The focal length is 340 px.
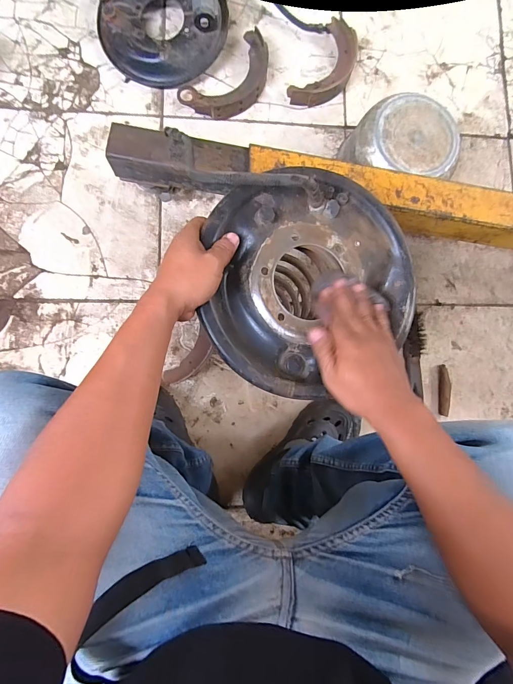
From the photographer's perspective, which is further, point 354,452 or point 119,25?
point 119,25

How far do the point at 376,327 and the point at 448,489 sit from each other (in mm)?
177

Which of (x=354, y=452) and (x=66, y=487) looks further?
(x=354, y=452)

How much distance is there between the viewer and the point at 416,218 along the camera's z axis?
0.597m

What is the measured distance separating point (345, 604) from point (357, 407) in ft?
0.602

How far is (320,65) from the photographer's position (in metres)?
0.766

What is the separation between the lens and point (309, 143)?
2.460ft

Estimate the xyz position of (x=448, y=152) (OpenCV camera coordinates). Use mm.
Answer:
(359, -355, 644)

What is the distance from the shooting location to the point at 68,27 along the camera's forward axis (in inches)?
28.22

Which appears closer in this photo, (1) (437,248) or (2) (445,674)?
(2) (445,674)

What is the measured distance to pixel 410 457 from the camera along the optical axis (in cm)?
31.9

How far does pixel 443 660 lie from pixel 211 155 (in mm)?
689

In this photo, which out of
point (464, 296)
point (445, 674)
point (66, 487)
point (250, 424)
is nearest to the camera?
point (66, 487)

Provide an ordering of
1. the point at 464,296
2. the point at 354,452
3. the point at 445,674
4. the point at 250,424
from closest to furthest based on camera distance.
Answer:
the point at 445,674
the point at 354,452
the point at 250,424
the point at 464,296

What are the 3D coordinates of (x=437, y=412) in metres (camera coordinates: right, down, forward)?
(0.380, 0.148, 0.724)

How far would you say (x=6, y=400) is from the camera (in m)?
0.268

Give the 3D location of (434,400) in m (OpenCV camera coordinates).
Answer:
(0.376, 0.124, 0.727)

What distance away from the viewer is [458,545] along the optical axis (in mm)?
284

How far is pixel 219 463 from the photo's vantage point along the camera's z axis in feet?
2.203

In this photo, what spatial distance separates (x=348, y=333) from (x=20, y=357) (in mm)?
620

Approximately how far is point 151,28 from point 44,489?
3.038ft

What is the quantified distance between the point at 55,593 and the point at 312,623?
0.232m

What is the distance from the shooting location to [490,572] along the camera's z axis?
264 millimetres
